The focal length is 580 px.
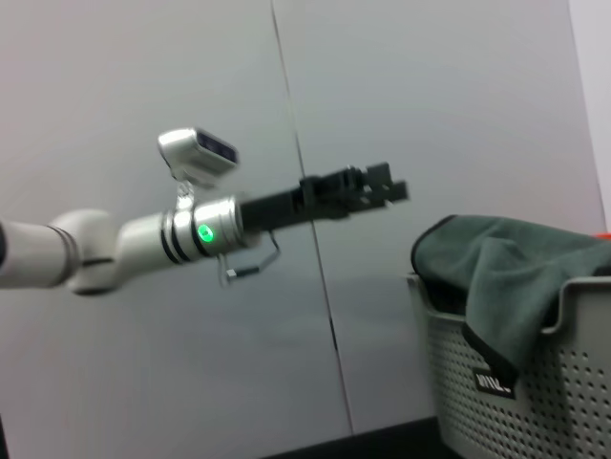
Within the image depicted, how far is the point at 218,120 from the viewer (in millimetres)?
691

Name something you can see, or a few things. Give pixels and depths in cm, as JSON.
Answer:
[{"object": "box", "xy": [535, 383], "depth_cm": 44.1}]

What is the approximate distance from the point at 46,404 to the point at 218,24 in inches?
18.79

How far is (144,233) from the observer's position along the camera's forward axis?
1.669 feet

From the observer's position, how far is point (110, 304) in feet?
2.168

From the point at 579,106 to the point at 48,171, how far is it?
67.6cm

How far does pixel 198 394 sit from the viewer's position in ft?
2.203

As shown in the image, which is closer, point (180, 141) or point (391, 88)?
point (180, 141)

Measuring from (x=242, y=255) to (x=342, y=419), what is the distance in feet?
0.755

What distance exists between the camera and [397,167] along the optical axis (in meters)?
0.731

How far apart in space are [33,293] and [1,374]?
95 mm

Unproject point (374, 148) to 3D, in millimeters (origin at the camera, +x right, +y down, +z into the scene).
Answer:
(79, -103, 726)

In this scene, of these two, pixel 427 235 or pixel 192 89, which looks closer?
pixel 427 235

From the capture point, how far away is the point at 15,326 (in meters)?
0.648

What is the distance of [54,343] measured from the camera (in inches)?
25.61

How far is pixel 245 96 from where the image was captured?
2.290 feet

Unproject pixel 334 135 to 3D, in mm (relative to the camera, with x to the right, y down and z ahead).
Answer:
(28, -118, 717)
